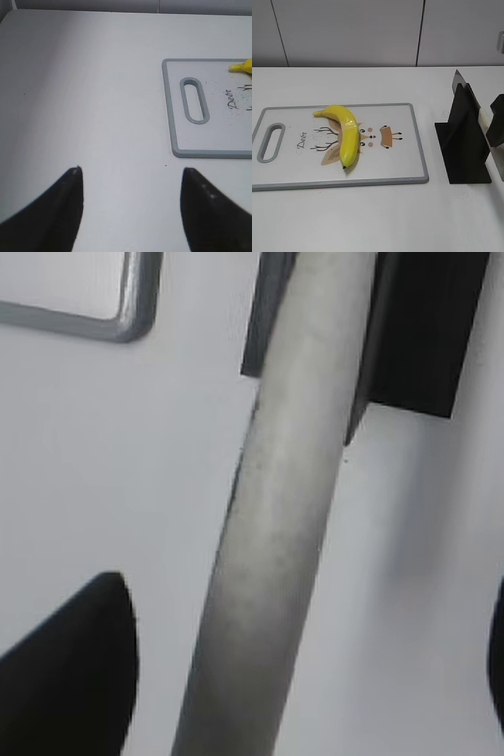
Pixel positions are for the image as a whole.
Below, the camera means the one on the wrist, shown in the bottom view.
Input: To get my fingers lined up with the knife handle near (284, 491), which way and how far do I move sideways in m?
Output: left: 0.005
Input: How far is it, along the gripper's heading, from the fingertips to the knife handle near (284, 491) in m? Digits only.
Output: 0.011
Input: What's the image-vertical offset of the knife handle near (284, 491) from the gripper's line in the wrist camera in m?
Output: up: 0.020
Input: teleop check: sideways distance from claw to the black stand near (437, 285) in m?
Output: right: 0.045
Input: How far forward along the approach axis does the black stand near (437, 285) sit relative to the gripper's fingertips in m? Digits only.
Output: 0.151
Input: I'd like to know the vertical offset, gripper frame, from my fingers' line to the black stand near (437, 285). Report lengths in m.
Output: up: 0.031
